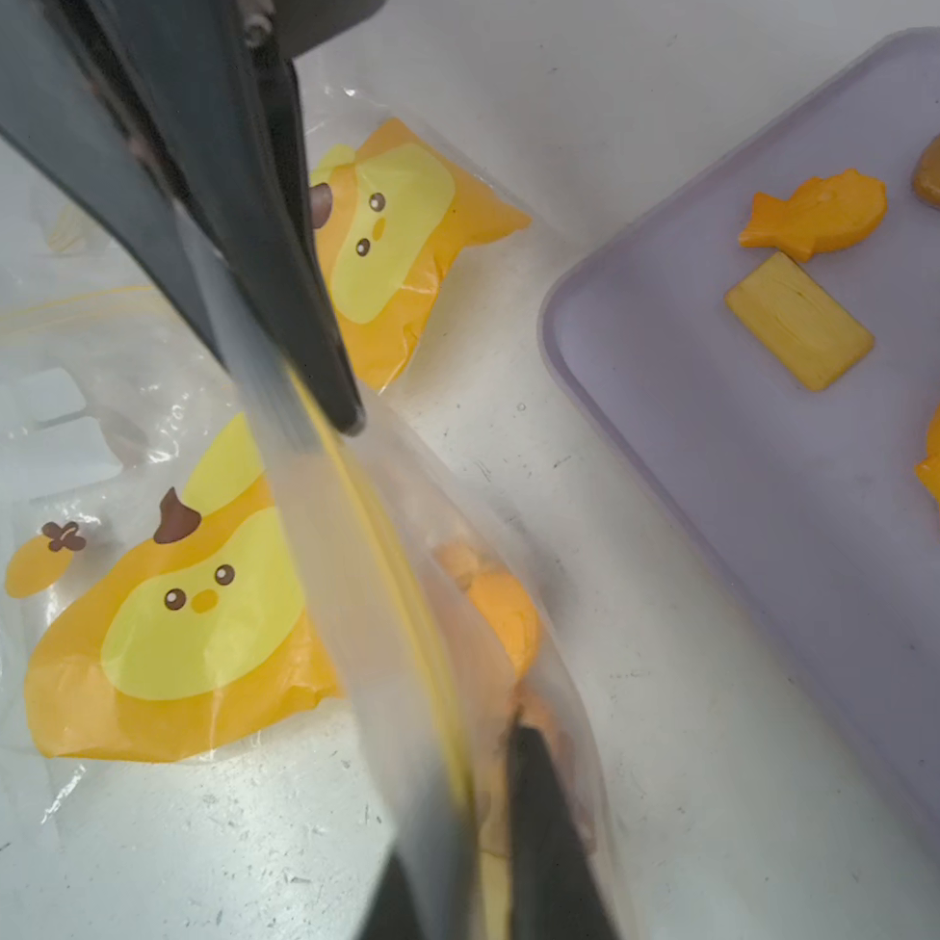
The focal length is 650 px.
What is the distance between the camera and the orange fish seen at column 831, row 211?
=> Looks like 30.1 centimetres.
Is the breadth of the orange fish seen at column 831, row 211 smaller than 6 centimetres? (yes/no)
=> Yes.
